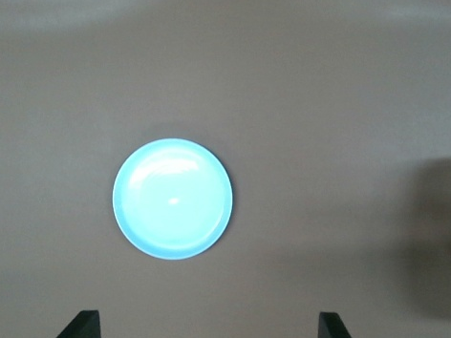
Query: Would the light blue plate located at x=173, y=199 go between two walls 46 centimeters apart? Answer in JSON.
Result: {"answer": true}
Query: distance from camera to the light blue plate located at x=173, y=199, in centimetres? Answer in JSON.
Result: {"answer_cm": 58.0}
